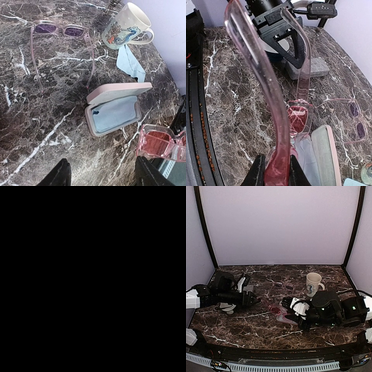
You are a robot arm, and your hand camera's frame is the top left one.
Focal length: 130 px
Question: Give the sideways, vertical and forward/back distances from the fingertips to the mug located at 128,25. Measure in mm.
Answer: right: 70; up: 123; forward: 295

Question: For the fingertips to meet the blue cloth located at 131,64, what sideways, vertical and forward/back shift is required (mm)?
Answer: right: 98; up: 2; forward: 374

